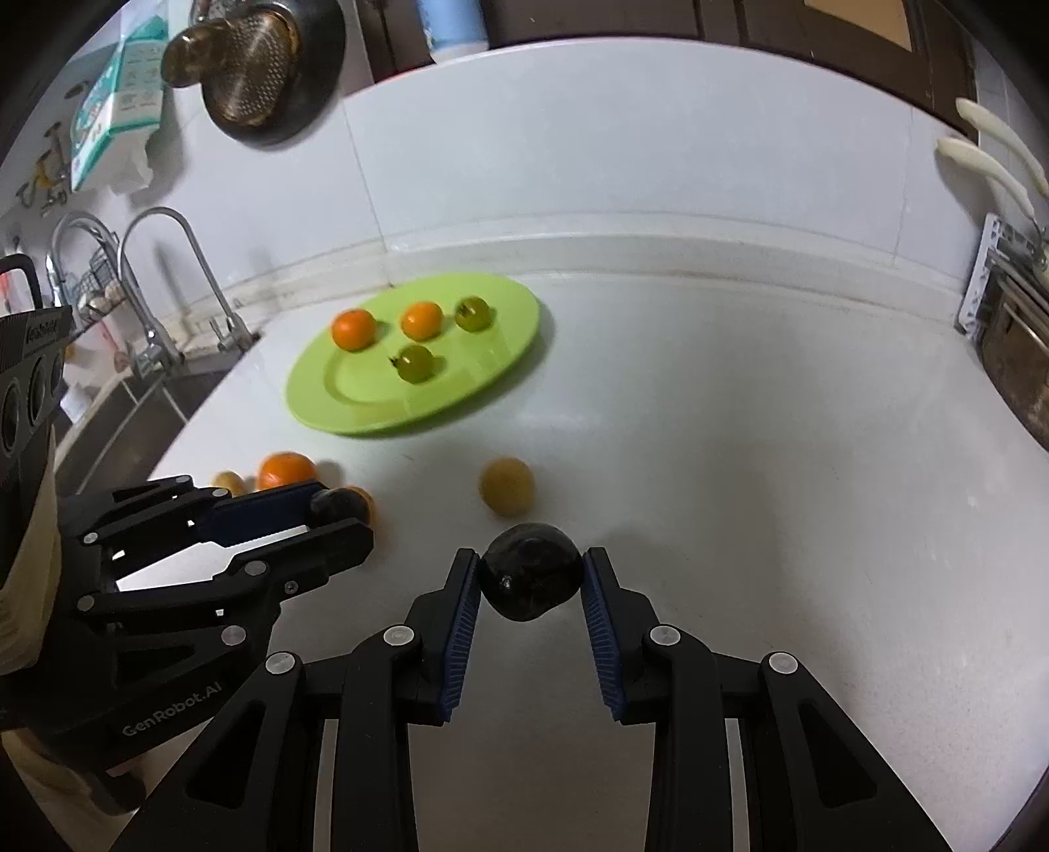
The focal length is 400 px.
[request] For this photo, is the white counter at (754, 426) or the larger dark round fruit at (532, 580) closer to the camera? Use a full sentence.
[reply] Of the larger dark round fruit at (532, 580) and the white counter at (754, 426), the one nearer the lens is the larger dark round fruit.
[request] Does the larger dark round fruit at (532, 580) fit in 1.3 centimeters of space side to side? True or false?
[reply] false
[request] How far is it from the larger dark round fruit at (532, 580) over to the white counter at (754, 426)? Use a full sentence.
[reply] The actual distance between the larger dark round fruit at (532, 580) and the white counter at (754, 426) is close to 17.8 centimeters.
